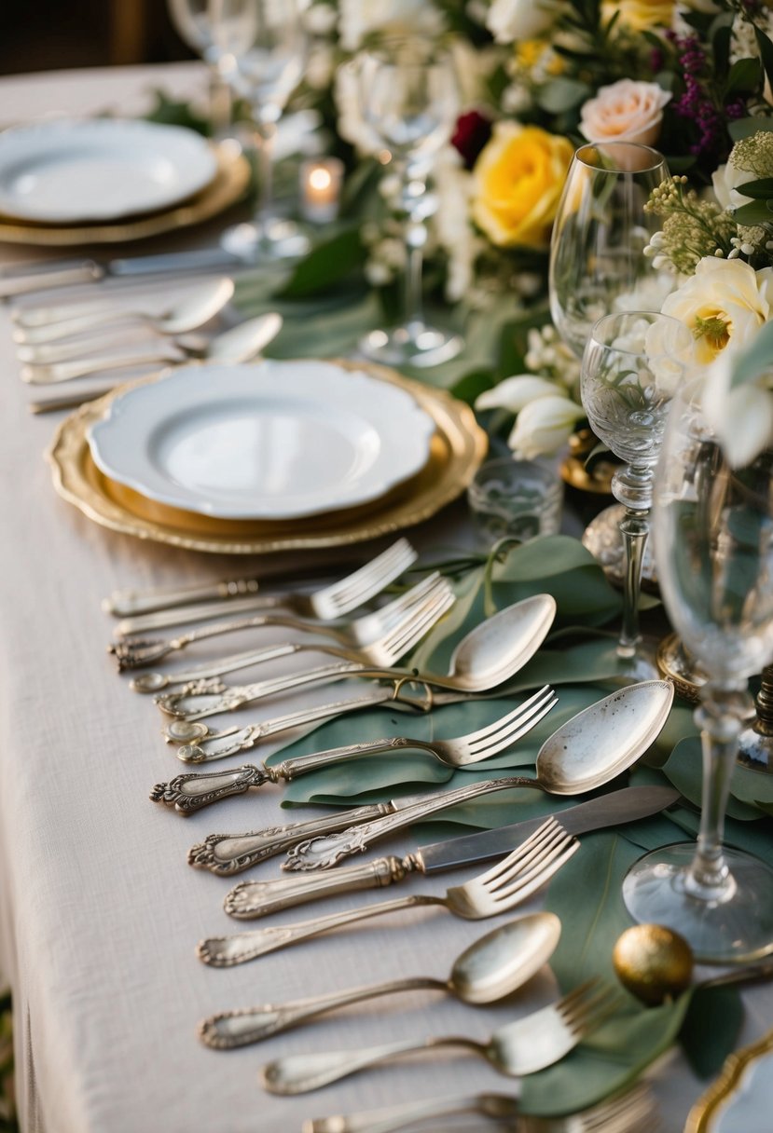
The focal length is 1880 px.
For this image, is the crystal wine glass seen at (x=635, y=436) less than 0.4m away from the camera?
no
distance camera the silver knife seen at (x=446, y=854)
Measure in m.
0.883
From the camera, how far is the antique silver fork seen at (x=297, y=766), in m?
0.938
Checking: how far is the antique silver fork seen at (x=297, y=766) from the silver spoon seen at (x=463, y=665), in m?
0.118
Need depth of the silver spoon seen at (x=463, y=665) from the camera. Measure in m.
1.004
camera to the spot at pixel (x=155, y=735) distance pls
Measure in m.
0.973
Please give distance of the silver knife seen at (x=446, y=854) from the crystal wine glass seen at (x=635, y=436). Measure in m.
0.228
